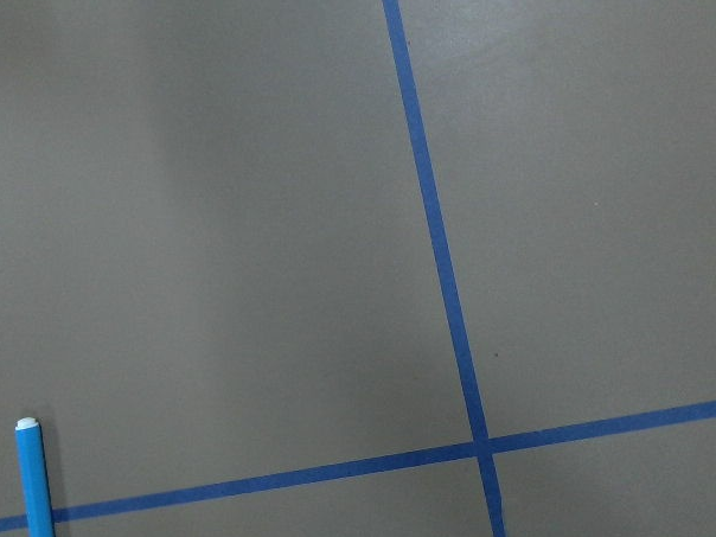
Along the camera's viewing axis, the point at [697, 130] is 33.9 centimetres out.
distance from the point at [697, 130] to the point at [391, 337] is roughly 23.2 centimetres
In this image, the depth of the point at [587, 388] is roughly 34.9 centimetres.
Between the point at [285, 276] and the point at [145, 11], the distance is 22.1 centimetres.
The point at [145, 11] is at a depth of 39.7 centimetres.
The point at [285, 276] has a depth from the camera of 37.9 centimetres.
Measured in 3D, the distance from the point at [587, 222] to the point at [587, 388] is 10.6 centimetres.
